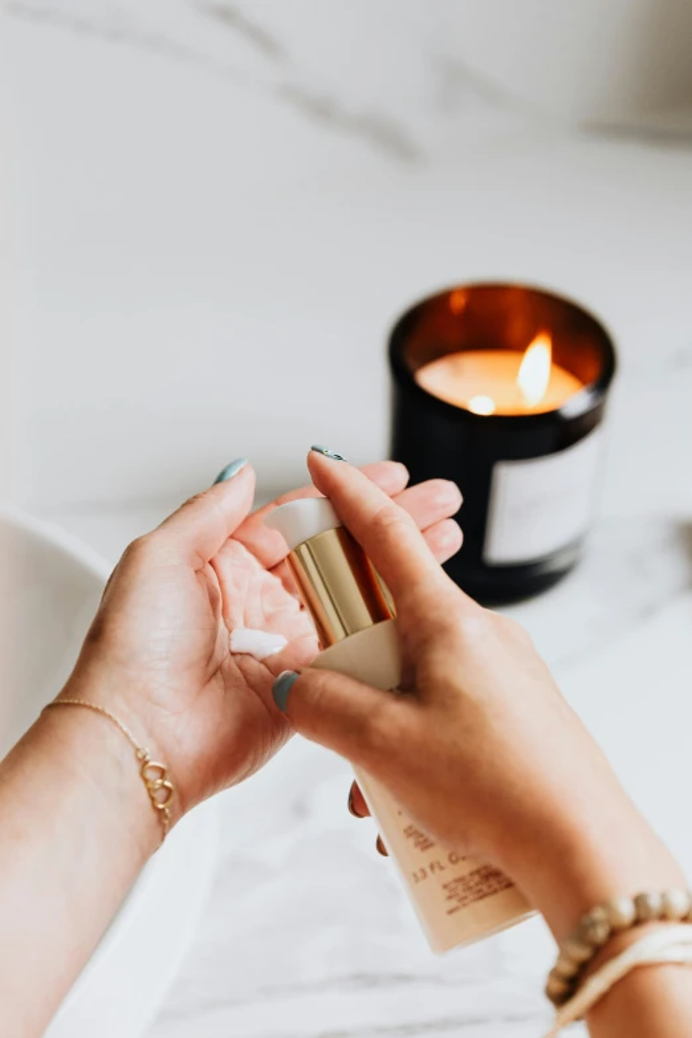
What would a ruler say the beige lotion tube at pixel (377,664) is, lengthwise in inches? 5.6
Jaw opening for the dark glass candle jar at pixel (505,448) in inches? 3.3
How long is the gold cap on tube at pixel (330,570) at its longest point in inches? 1.8
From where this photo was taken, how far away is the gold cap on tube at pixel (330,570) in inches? 20.7
